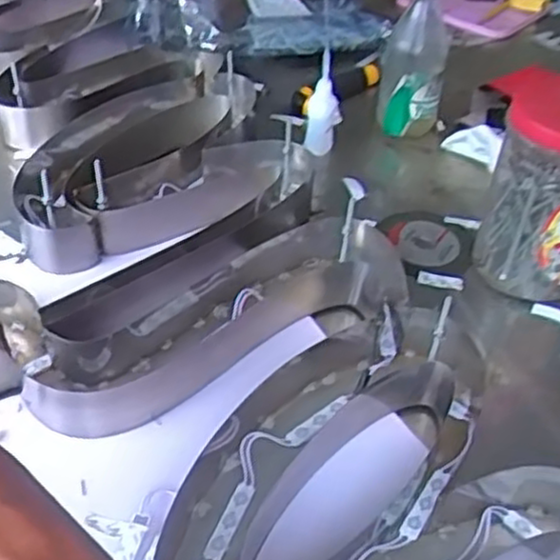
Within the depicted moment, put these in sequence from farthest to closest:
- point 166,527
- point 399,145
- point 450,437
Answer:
1. point 399,145
2. point 450,437
3. point 166,527

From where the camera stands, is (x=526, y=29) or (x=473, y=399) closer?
(x=473, y=399)

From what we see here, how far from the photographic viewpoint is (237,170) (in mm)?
780

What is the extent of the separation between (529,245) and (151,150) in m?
0.390

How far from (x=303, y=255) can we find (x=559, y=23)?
0.688 metres

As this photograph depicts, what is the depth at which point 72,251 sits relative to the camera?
66.8 cm

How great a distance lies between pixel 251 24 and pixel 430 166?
0.306 metres

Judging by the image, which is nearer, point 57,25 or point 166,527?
point 166,527

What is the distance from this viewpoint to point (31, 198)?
28.45 inches

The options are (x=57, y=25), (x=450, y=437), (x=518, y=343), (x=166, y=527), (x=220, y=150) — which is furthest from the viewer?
(x=57, y=25)

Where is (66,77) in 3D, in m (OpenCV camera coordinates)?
(-0.259, -0.245, 0.917)

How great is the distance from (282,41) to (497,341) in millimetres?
524

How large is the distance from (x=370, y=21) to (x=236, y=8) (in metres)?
0.184

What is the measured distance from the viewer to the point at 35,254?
26.80 inches

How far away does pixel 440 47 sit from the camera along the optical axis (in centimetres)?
83.2

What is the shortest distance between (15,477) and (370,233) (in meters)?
0.443

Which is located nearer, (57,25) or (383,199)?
(383,199)

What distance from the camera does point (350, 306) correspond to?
65.8 cm

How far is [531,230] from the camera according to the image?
25.25 inches

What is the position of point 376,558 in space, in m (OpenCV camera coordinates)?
(0.061, 0.177, 0.478)

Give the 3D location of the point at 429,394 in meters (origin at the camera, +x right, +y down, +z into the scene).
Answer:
(0.114, 0.088, 0.578)

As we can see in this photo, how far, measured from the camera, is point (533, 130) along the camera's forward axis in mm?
594

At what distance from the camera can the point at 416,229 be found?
75.2 centimetres
